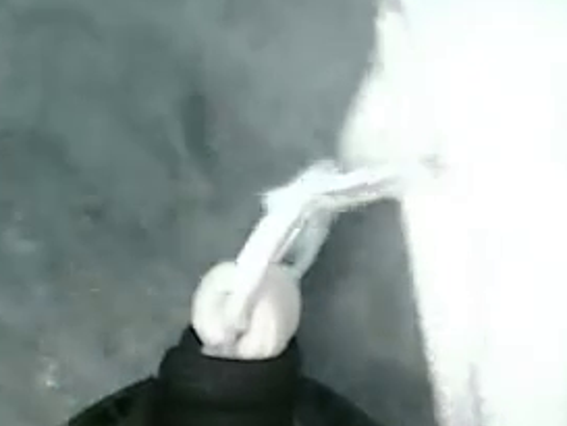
Input: Camera-to-spot at pixel [200, 107] range in inches? Reply in plain English.
Output: Estimated at 4.8 inches.
Input: Distance from the spot at pixel [200, 107] to the spot at pixel [302, 339] in inches? Reply in plain English.
Output: ~1.4 inches
Input: What is the distance between the camera and the spot at pixel [82, 383] in inches? Reply in plain English.
Output: It's 5.2 inches away.
Input: Let me know the depth of the spot at pixel [289, 279]. Give it in inches. Reply in plain English.
Output: 4.8 inches, roughly.
Input: the depth at the spot at pixel [557, 325] in inches? Reply in plain English.
Output: It's roughly 5.1 inches from the lens.
